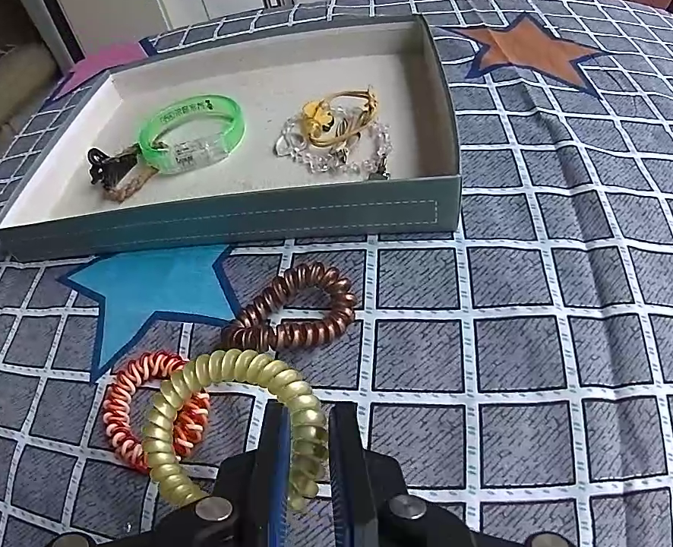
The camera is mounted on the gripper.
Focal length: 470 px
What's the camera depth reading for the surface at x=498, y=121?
282mm.
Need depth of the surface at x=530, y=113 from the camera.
283mm.
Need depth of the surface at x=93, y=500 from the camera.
167mm.
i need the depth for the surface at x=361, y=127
267mm.
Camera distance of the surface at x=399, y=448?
168mm.
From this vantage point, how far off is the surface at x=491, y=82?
314mm.
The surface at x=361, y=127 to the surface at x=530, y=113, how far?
119mm.
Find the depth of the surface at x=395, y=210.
219mm.
